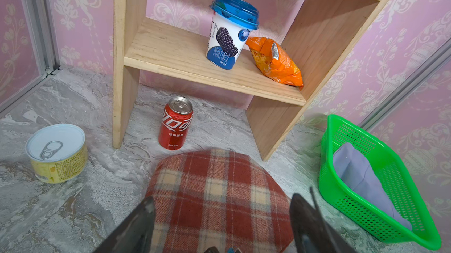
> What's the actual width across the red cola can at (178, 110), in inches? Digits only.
2.4
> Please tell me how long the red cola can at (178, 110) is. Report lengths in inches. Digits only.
4.8
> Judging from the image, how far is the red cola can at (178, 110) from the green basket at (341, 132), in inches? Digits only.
26.1
